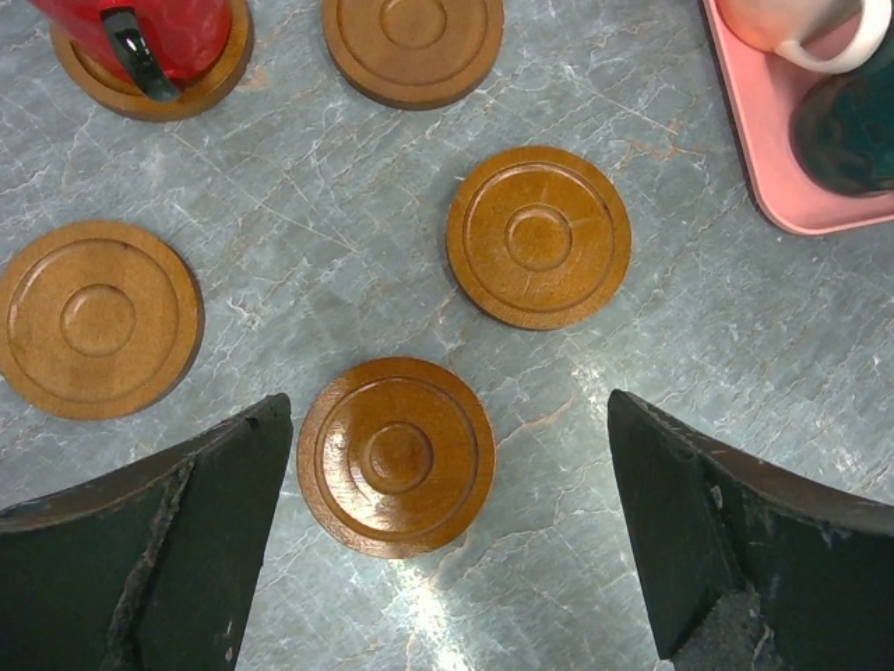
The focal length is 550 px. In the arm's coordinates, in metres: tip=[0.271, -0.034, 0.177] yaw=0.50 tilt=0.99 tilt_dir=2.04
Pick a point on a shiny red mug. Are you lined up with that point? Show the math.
Shiny red mug: at (122, 38)
Going straight down, the gripper lands at: (439, 408)
Gap right in the picture ≈ -0.140 m
Gap up in the picture ≈ 0.159 m
Picture right, in the arm's axes = (cos(yaw), sin(yaw)) = (cos(0.50), sin(0.50)) = (0.878, 0.479)
Picture up, in the arm's axes = (-sin(yaw), cos(yaw)) = (-0.479, 0.878)
Move = gap right · picture right + gap up · picture up = -0.140 · (0.878, 0.479) + 0.159 · (-0.479, 0.878) = (-0.199, 0.073) m
Target = tip + move = (0.271, -0.034) + (-0.199, 0.073) = (0.072, 0.039) m
Distance to move = √((-0.199)² + 0.073²) = 0.212 m
Lined up (within 0.02 m)? 0.212 ≥ 0.02, so no
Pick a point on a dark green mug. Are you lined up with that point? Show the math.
Dark green mug: at (843, 122)
Going straight down, the gripper lands at: (439, 408)
Gap right in the picture ≈ 0.226 m
Gap up in the picture ≈ 0.158 m
Picture right, in the arm's axes = (cos(yaw), sin(yaw)) = (cos(0.50), sin(0.50)) = (0.878, 0.479)
Picture up, in the arm's axes = (-sin(yaw), cos(yaw)) = (-0.479, 0.878)
Move = gap right · picture right + gap up · picture up = 0.226 · (0.878, 0.479) + 0.158 · (-0.479, 0.878) = (0.123, 0.247) m
Target = tip + move = (0.271, -0.034) + (0.123, 0.247) = (0.394, 0.213) m
Distance to move = √(0.123² + 0.247²) = 0.276 m
Lined up (within 0.02 m)? 0.276 ≥ 0.02, so no
